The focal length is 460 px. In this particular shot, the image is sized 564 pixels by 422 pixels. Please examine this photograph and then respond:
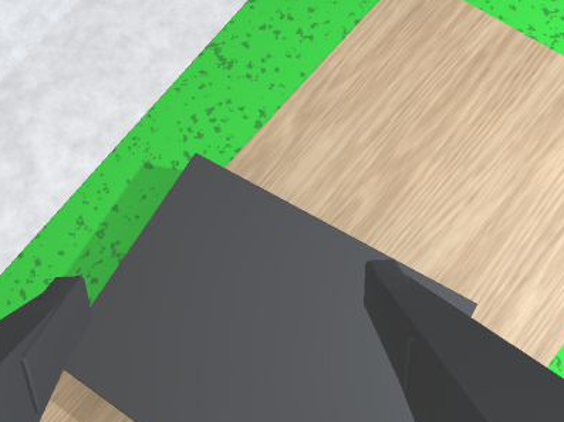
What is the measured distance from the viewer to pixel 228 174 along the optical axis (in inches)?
13.81

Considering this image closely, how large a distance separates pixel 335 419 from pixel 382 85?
280 mm

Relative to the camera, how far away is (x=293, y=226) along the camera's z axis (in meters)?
0.335

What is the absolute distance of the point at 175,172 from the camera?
15.79 inches

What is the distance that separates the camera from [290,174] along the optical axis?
394mm

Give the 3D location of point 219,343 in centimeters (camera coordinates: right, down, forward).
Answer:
(-4.3, 9.1, 31.1)

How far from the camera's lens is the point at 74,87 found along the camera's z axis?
1.220 m

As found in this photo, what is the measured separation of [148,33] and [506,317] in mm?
1202

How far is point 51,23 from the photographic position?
4.238 ft

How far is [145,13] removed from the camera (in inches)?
50.58

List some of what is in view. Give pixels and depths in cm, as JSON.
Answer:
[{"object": "box", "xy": [252, 344], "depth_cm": 31.0}]

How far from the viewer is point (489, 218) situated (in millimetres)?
375

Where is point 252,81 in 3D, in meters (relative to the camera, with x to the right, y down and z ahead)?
(-0.028, -0.119, 0.427)

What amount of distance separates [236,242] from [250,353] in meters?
0.079
